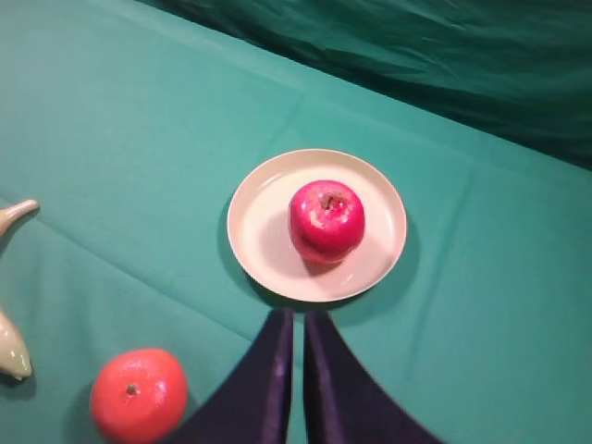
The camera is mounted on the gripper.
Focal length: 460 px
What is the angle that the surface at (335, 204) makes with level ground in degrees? 5 deg
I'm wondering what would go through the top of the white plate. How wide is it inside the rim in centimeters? 17.6 cm
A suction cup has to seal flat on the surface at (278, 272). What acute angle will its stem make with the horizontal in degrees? 82 deg
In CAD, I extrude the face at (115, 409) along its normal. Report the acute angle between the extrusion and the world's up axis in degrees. 13 deg
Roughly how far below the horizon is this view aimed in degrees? 59 deg
